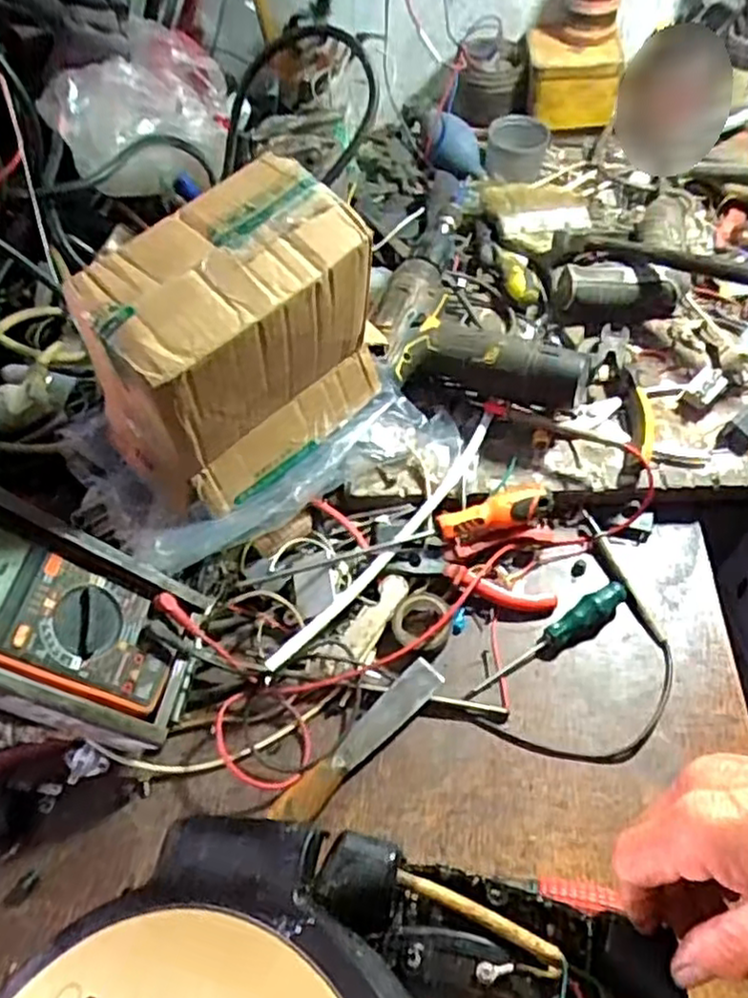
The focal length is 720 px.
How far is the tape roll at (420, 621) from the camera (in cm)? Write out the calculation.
Edges: (425, 591), (425, 653)
Actual size across the line of sight ≈ 4.5 cm
Size in the image = 653 - 591 = 62 px
Depth = focal length · actual size / size in the image = 720 · 4.5 / 62 = 52.3 cm
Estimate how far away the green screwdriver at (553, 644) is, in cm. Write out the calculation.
Edges: (471, 699), (616, 581)
Actual size across the line of sight ≈ 13.5 cm
Size in the image = √((616 - 471)² + (699 - 581)²) = 187 px
Depth = focal length · actual size / size in the image = 720 · 13.5 / 187 = 52.0 cm
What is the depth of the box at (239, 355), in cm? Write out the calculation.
Edges: (104, 414), (371, 248)
Actual size across the line of sight ≈ 21.9 cm
Size in the image = √((371 - 104)² + (414 - 248)²) = 314 px
Depth = focal length · actual size / size in the image = 720 · 21.9 / 314 = 50.2 cm
